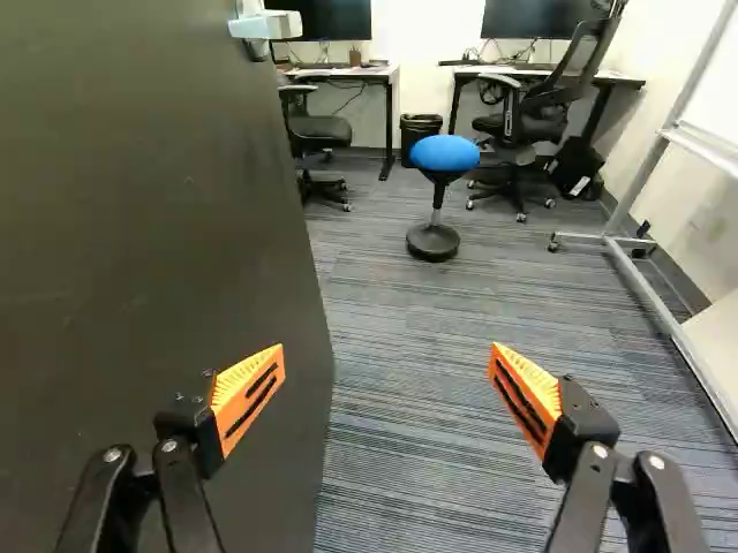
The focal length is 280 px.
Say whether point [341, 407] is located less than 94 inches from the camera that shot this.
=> Yes.
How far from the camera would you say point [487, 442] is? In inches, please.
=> 34.9 inches.
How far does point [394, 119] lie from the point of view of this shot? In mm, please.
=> 2617 millimeters.
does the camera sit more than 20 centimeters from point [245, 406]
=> No.
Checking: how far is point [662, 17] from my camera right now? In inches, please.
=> 63.6 inches.
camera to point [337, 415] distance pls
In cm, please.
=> 95.2 centimeters.
